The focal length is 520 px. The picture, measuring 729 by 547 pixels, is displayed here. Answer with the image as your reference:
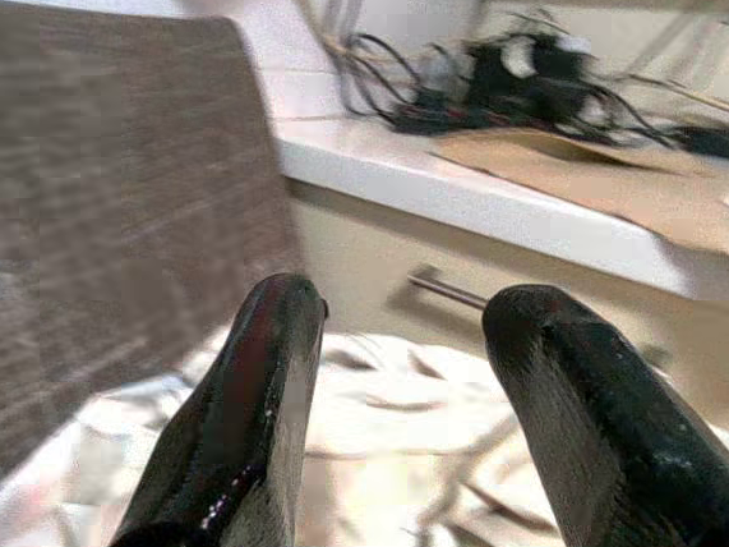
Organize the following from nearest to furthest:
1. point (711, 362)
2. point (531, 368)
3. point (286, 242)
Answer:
point (531, 368) < point (711, 362) < point (286, 242)

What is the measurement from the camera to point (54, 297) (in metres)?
0.32

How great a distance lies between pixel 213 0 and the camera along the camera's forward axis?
0.46 metres

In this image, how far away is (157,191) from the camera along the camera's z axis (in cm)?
37.5

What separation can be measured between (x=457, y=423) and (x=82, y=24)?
1.161ft

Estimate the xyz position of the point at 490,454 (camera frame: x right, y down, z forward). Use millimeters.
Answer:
(63, 90, 256)

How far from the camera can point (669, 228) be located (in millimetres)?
323

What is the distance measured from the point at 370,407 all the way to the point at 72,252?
0.716 ft

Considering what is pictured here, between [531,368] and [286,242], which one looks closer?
[531,368]

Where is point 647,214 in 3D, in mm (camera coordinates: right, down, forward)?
(190, -40, 342)

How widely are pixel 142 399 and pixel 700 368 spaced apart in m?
0.35

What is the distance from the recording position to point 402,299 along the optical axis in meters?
0.47

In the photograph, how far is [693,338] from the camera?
0.34 m

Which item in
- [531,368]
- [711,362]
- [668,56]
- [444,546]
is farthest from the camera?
[668,56]

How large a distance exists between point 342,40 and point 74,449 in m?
0.52

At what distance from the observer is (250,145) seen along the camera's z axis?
0.43 metres

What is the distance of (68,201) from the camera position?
0.33 m

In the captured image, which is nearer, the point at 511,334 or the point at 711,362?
the point at 511,334

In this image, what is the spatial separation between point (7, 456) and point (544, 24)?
89.9cm

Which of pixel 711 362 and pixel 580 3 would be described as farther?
pixel 580 3

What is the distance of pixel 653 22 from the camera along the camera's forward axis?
77.0 centimetres

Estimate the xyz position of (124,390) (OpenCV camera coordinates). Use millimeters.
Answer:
(-137, 66, 293)

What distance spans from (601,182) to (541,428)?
0.37 m
